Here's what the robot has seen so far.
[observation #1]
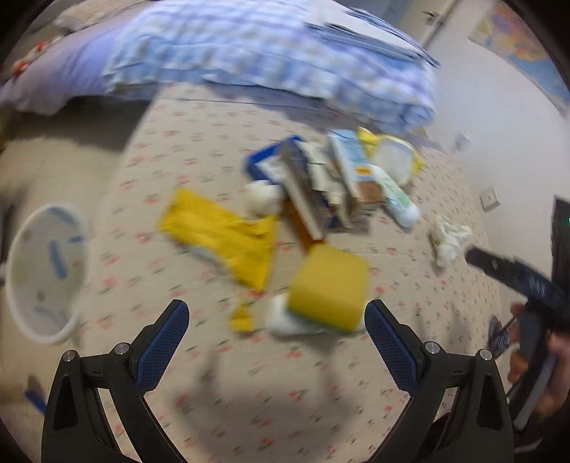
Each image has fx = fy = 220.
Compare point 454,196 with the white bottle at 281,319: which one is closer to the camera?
white bottle at 281,319

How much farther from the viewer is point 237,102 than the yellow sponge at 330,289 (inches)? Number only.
6.2

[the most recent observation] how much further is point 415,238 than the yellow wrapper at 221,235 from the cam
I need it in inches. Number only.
4.1

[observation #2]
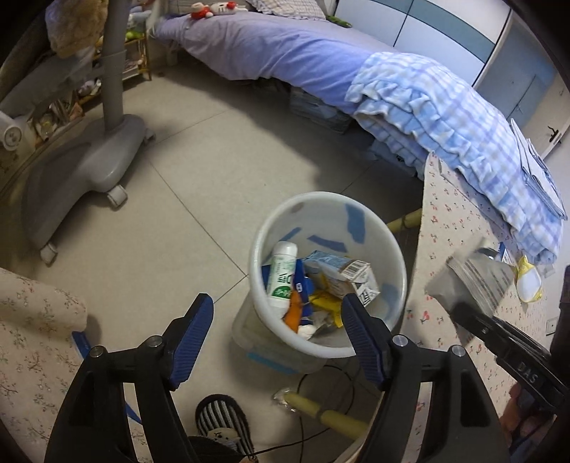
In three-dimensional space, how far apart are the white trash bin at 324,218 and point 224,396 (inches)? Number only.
16.9

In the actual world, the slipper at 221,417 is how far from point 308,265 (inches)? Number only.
14.9

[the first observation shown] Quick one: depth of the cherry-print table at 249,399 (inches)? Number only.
6.7

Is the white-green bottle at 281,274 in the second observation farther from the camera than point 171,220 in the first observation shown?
yes

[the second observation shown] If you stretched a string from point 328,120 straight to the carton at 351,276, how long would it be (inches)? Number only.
32.5

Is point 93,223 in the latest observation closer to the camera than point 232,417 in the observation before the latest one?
no

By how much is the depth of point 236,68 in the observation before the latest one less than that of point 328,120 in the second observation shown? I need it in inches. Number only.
21.9

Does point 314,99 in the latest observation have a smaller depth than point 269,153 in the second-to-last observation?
no

